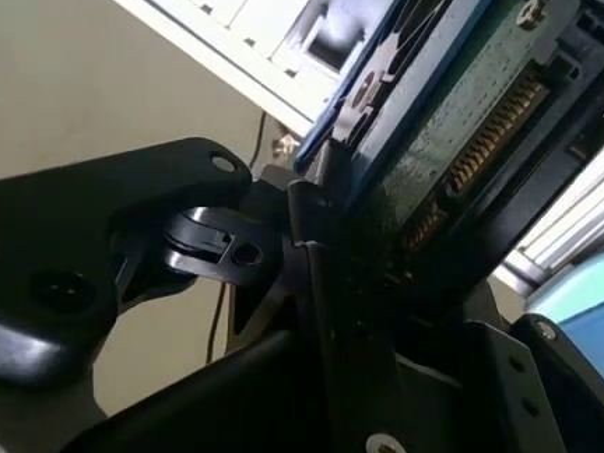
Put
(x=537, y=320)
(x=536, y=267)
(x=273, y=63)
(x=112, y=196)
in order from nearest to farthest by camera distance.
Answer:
(x=112, y=196) < (x=537, y=320) < (x=273, y=63) < (x=536, y=267)

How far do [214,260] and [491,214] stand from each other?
5.5 centimetres

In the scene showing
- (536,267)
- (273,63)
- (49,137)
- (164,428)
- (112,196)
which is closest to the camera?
(164,428)

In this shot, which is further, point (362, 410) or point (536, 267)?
point (536, 267)

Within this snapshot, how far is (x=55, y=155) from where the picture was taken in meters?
1.51

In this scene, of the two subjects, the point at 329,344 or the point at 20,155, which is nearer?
the point at 329,344

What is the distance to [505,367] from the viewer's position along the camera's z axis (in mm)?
94

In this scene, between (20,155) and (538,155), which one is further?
(20,155)

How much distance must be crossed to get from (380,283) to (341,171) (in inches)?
1.86

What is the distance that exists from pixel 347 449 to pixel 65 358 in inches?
1.39

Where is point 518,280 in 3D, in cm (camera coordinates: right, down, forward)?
(22.0, 5.5, 54.8)

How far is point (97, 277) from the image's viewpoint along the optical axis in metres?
0.08

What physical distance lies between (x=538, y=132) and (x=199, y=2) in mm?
396

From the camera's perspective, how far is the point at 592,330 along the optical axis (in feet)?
1.74

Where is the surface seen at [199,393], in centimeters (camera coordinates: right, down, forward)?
(-1.3, 2.2, 7.5)

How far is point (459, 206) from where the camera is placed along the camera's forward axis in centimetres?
10.6

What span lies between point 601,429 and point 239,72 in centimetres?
41.6

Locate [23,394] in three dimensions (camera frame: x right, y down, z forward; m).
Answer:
(-0.033, 0.020, 0.068)

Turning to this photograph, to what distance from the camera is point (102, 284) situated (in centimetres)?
7.7

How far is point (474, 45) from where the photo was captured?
0.11 m

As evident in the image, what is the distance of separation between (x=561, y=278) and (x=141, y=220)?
499 mm

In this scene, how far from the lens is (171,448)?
67 millimetres

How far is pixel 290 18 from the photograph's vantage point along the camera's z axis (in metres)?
0.44
